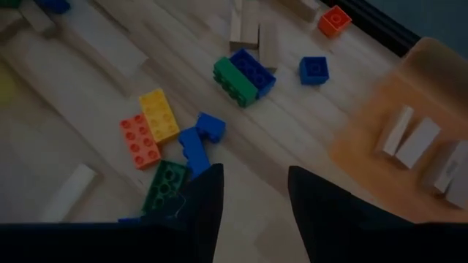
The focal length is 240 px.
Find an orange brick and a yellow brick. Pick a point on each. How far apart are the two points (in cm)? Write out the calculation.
Orange brick: at (137, 140), depth ≈ 28.2 cm
Yellow brick: at (159, 115), depth ≈ 29.1 cm
Offset in the image plane ≈ 3.8 cm
Depth offset = 29.1 - 28.2 = 0.9 cm
Distance = sqrt(offset in the image plane^2 + depth offset^2) = sqrt(3.8^2 + 0.9^2) = 3.9 cm
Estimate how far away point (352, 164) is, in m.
0.30
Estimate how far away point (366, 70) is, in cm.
34.3
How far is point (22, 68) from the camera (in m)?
0.32
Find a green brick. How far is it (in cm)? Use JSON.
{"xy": [235, 80], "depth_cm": 29.4}
